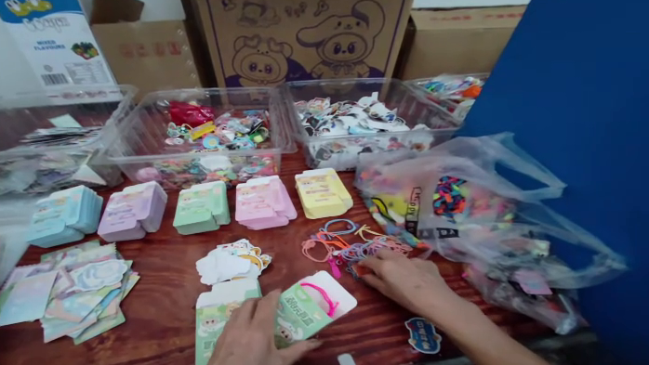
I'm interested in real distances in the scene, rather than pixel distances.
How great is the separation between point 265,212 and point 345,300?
243 mm

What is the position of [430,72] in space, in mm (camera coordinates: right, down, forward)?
(328, -459, 1073)

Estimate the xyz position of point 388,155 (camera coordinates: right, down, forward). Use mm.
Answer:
(127, -71, 645)

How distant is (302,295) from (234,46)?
0.909 meters

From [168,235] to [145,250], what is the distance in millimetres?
52

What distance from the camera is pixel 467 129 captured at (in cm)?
64.5

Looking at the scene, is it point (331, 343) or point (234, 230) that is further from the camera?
point (234, 230)

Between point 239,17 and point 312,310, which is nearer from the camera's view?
point 312,310

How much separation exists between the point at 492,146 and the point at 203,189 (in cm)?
49.9

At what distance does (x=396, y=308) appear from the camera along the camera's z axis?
388 mm

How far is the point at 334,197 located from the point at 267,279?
0.229 meters

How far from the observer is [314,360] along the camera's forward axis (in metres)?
0.310

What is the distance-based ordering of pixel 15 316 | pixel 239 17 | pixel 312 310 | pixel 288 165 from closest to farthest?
pixel 312 310
pixel 15 316
pixel 288 165
pixel 239 17

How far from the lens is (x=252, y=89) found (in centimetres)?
96.7

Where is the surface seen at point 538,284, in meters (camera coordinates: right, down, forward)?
(0.283, 0.184, 0.400)

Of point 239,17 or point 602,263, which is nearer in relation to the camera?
point 602,263

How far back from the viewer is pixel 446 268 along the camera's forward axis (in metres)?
0.454

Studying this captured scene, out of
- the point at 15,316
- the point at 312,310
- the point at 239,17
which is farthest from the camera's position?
the point at 239,17

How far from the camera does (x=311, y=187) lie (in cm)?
56.6

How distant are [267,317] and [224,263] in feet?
0.586

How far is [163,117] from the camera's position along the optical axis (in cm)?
80.0

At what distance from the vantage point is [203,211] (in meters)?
0.477

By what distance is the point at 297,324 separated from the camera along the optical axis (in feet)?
0.940
